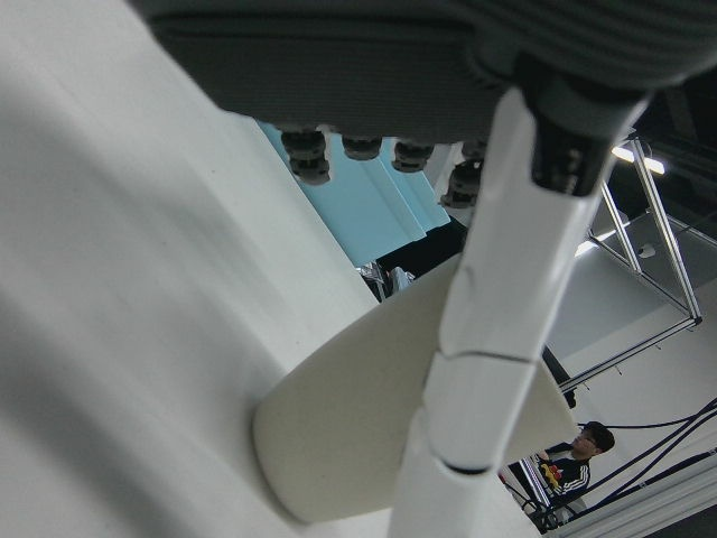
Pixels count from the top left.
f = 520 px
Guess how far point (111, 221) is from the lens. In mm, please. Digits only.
189

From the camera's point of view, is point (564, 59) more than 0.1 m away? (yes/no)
no

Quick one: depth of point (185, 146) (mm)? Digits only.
302

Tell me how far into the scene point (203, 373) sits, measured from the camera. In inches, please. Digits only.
7.5

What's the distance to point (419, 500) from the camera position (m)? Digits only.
0.099

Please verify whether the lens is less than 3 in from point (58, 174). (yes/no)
no

